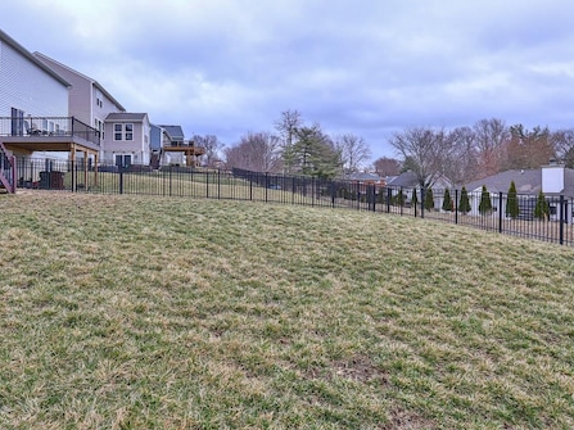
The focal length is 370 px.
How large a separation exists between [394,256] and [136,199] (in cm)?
695

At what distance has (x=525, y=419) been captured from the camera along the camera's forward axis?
2.83 m

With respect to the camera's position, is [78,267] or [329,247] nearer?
[78,267]

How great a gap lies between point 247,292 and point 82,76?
2732cm

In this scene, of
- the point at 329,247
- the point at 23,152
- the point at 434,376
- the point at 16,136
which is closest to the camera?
the point at 434,376

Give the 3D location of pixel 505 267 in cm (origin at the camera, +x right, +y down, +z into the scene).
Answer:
(347, 83, 656)

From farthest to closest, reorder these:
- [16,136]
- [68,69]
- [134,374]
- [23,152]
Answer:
[68,69]
[23,152]
[16,136]
[134,374]

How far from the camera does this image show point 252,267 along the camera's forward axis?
219 inches

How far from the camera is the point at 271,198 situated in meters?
17.1

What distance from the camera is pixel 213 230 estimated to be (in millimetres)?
7251

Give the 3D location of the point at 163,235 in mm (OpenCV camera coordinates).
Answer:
(-2281, 370, 6527)

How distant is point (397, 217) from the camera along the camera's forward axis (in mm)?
10921

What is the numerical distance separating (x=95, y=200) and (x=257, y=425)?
8.62 metres

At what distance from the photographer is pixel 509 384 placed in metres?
3.23

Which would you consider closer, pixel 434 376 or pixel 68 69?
pixel 434 376

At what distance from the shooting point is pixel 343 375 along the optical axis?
3112mm

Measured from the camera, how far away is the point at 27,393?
2345 millimetres

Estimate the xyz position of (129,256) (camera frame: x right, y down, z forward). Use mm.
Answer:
(-2407, 618, 5337)

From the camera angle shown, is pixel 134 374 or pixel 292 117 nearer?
pixel 134 374

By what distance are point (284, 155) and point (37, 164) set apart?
959 inches

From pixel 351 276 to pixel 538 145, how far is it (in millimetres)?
52170

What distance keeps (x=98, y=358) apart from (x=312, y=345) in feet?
6.12

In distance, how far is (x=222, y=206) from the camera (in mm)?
10008
